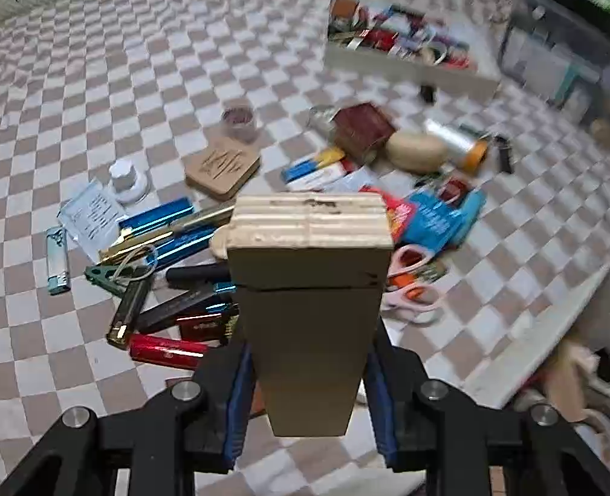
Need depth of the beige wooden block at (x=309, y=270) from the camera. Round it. 3 inches.
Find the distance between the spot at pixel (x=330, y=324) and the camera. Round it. 4 inches.
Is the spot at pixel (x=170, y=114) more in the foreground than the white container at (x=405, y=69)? Yes.
